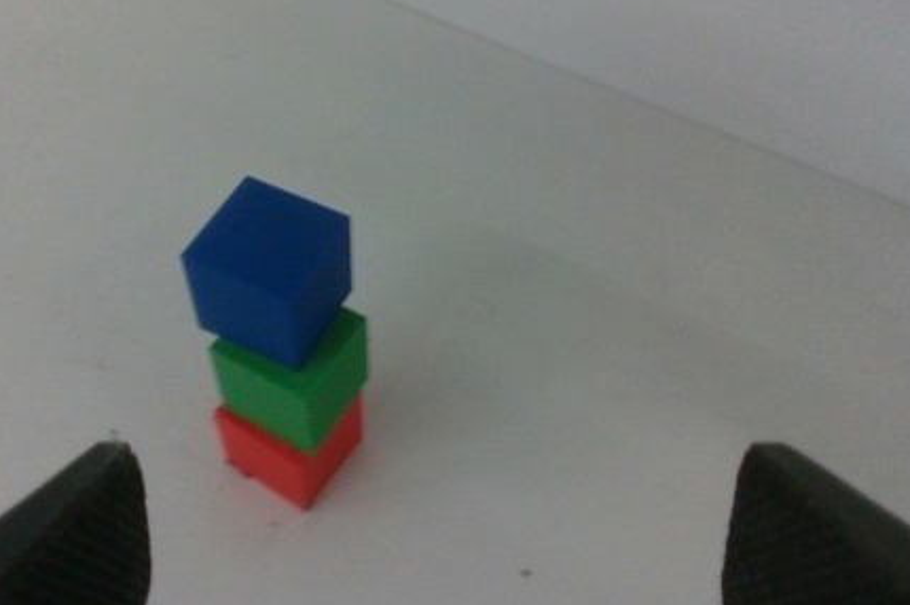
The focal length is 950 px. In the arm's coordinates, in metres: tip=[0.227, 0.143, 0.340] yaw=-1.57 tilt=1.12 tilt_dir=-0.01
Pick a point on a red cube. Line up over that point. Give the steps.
Red cube: at (284, 453)
Where the gripper would land: below the image
Gap right in the image ≈ -0.044 m
Gap up in the image ≈ 0.178 m
Image right, in the arm's axes = (cos(yaw), sin(yaw)) = (cos(-1.57), sin(-1.57)) = (0.001, -1.000)
Image up, in the arm's axes = (-sin(yaw), cos(yaw)) = (1.000, 0.001)
Move = gap right * image right + gap up * image up = -0.044 * (0.001, -1.000) + 0.178 * (1.000, 0.001) = (0.178, 0.044) m
Target = tip + move = (0.227, 0.143) + (0.178, 0.044) = (0.405, 0.187) m
Distance to move = sqrt(0.178^2 + 0.044^2) = 0.183 m
Lined up before moving (within 0.02 m)? 0.183 >= 0.02, so no
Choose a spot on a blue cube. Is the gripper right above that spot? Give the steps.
Blue cube: at (267, 263)
Where the gripper would land: below the image
Gap right in the image ≈ -0.047 m
Gap up in the image ≈ 0.197 m
Image right, in the arm's axes = (cos(yaw), sin(yaw)) = (cos(-1.57), sin(-1.57)) = (0.001, -1.000)
Image up, in the arm's axes = (-sin(yaw), cos(yaw)) = (1.000, 0.001)
Move = gap right * image right + gap up * image up = -0.047 * (0.001, -1.000) + 0.197 * (1.000, 0.001) = (0.197, 0.047) m
Target = tip + move = (0.227, 0.143) + (0.197, 0.047) = (0.424, 0.190) m
Distance to move = sqrt(0.197^2 + 0.047^2) = 0.203 m
Lined up (within 0.02 m)? 0.203 >= 0.02, so no
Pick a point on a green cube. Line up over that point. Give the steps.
Green cube: at (295, 383)
Where the gripper would land: below the image
Gap right in the image ≈ -0.037 m
Gap up in the image ≈ 0.178 m
Image right, in the arm's axes = (cos(yaw), sin(yaw)) = (cos(-1.57), sin(-1.57)) = (0.001, -1.000)
Image up, in the arm's axes = (-sin(yaw), cos(yaw)) = (1.000, 0.001)
Move = gap right * image right + gap up * image up = -0.037 * (0.001, -1.000) + 0.178 * (1.000, 0.001) = (0.178, 0.037) m
Target = tip + move = (0.227, 0.143) + (0.178, 0.037) = (0.405, 0.180) m
Distance to move = sqrt(0.178^2 + 0.037^2) = 0.182 m
Lined up before moving (within 0.02 m)? 0.182 >= 0.02, so no
